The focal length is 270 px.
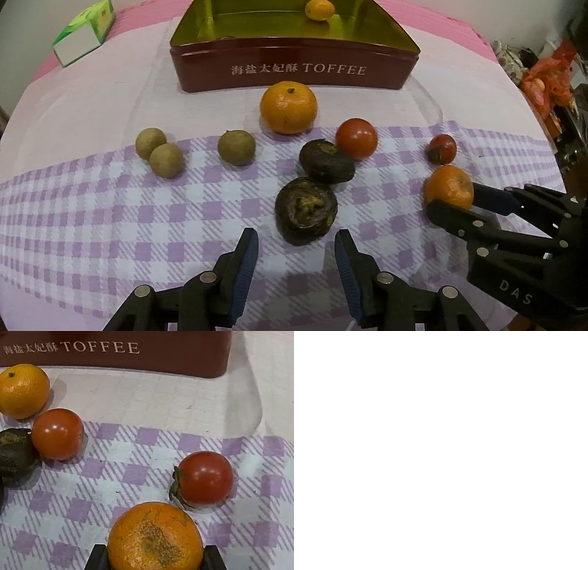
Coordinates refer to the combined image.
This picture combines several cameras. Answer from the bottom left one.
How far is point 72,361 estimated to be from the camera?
0.202m

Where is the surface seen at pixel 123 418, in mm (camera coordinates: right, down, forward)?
(-15, -21, 174)

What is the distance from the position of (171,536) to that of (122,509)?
0.046m

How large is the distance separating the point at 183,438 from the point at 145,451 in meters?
0.024

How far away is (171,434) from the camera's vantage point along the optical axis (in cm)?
16.4

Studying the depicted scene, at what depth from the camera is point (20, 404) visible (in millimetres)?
164

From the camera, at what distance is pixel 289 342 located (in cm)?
20.7

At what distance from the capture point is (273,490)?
0.416 feet

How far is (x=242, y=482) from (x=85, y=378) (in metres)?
0.134

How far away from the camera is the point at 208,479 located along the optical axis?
0.402 ft

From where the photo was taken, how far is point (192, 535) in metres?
0.105

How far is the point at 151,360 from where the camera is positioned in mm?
185

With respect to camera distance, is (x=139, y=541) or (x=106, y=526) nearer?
(x=139, y=541)

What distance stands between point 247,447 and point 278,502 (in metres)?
0.037

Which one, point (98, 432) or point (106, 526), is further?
point (98, 432)

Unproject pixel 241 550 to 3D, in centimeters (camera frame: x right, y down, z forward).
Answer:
(4.5, 4.7, 11.8)

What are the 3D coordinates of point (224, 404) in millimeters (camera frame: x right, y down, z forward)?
(51, -31, 173)

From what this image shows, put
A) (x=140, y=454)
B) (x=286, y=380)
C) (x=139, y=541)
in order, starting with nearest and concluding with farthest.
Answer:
(x=139, y=541), (x=140, y=454), (x=286, y=380)

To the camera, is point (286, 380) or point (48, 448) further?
point (286, 380)

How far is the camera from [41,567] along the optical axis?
0.422 feet

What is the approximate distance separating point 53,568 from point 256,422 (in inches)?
5.59

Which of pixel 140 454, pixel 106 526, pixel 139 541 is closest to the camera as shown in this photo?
pixel 139 541

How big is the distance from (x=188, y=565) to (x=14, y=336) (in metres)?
0.205
